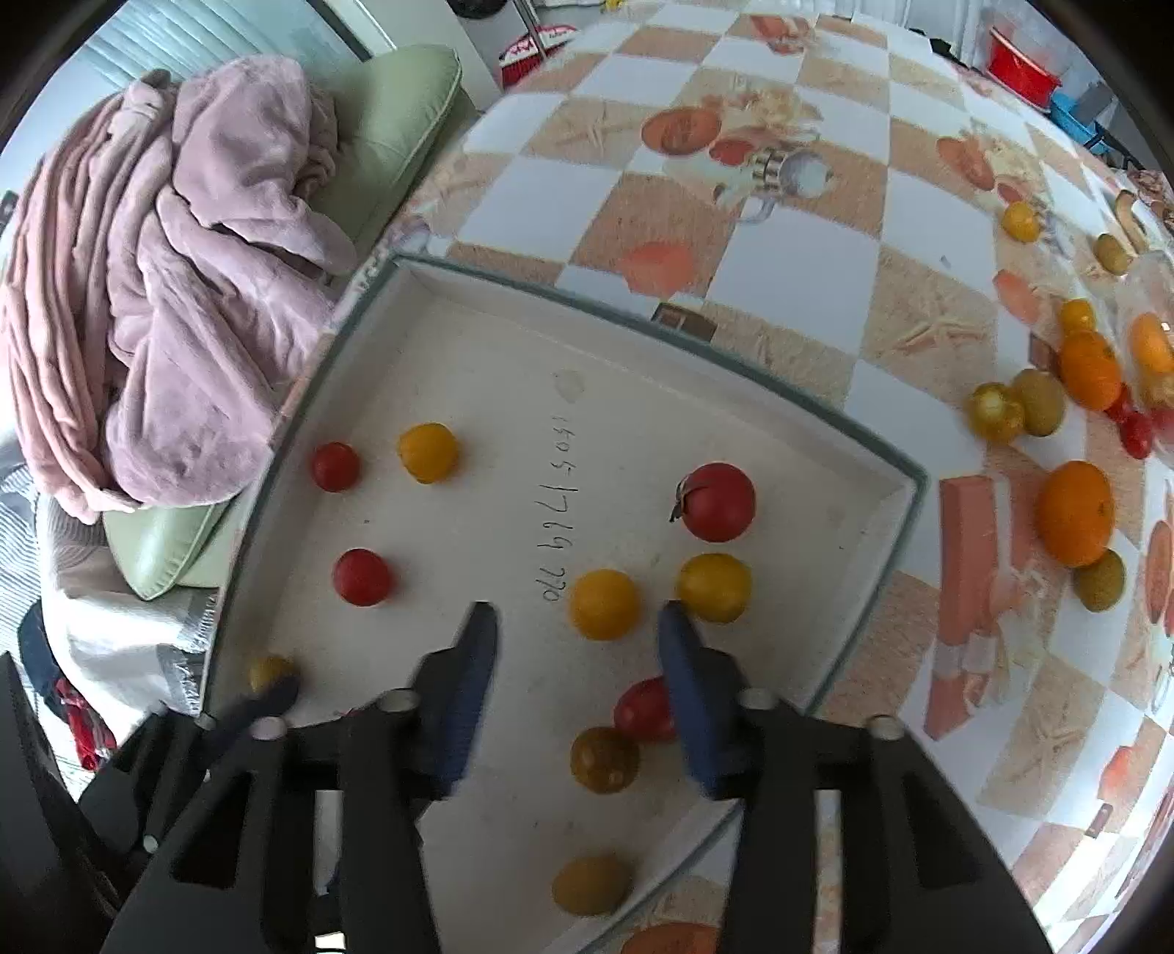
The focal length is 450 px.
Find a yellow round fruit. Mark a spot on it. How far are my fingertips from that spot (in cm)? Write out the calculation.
Where the fingertips would meet: pixel (579, 625), depth ~ 12.9 cm
Yellow round fruit: pixel (430, 448), depth ~ 15.4 cm
Forward = object depth - fingertip depth = 15.4 - 12.9 = 2.5 cm
Right of the fingertips ~ -5.3 cm
Down from the fingertips ~ -5.5 cm
Distance = sqrt(forward**2 + right**2 + down**2) = sqrt(2.5**2 + (-5.3)**2 + (-5.5)**2) = 8.0 cm
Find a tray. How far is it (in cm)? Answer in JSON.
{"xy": [515, 365], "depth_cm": 16.6}
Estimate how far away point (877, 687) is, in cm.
11.7
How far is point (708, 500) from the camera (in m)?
0.12
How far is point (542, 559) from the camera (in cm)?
15.2
